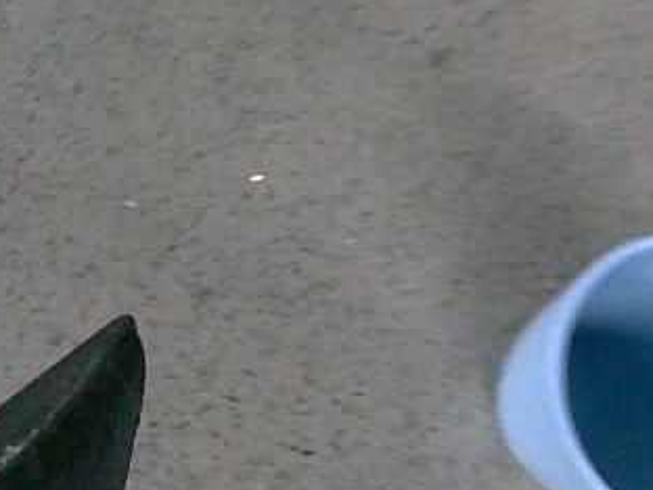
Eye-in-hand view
Q: the depth at the point at [26, 53]? Use a full sentence.
A: Seen from the camera, the point at [26, 53] lies at a depth of 32.6cm.
Q: I need the actual distance from the point at [344, 258] to the point at [258, 338], not the on-screen one. Use a full sentence.
A: The actual distance between the point at [344, 258] and the point at [258, 338] is close to 4.2cm.
Q: depth of the point at [258, 338]
Use a full sentence.
A: The z-distance from the camera to the point at [258, 338] is 30.3cm.
Q: Range to the point at [70, 124]? Use a full sentence.
A: The camera's distance to the point at [70, 124] comes out to 32.0cm.
Q: What's the straight distance from the point at [70, 124] over to the point at [80, 174]? Use a full sentence.
A: The point at [70, 124] and the point at [80, 174] sit about 2.1cm from each other.
Q: Give me the depth of the point at [344, 258]. Use a full sentence.
A: The depth at the point at [344, 258] is 31.3cm.
Q: Would you say the point at [1, 30] sits under 16cm away from the camera?
A: No.
Q: Camera distance of the point at [55, 281]? Use a full sentence.
A: Looking through the camera, the point at [55, 281] is about 30.3cm away.
